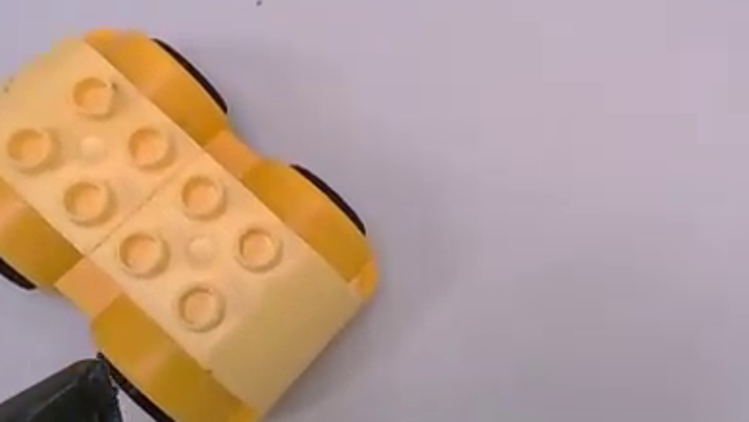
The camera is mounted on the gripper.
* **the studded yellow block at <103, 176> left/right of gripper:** Left
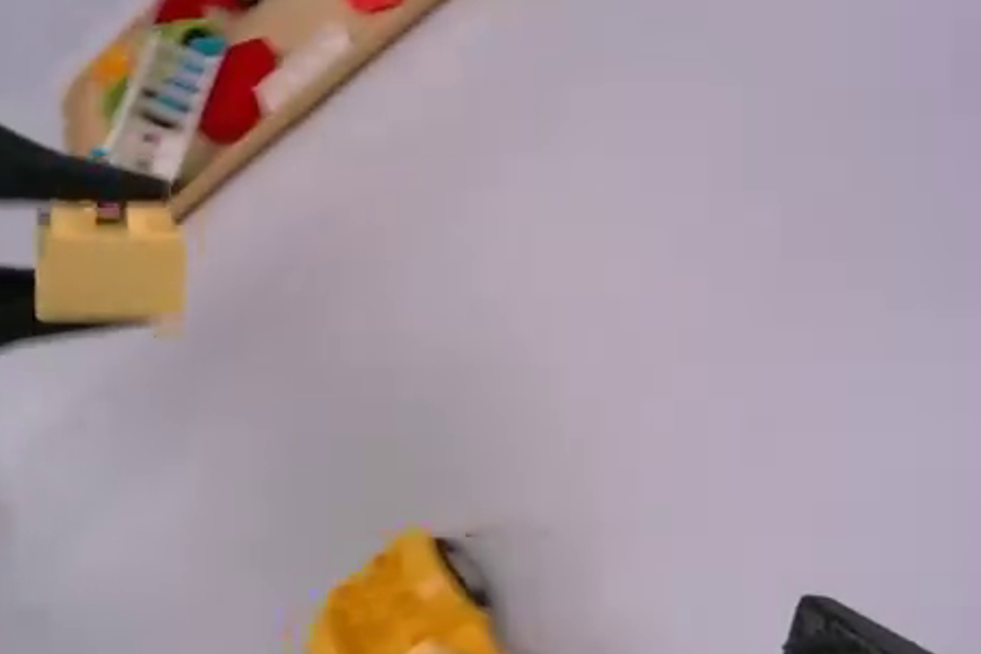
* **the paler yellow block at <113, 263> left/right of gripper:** Left
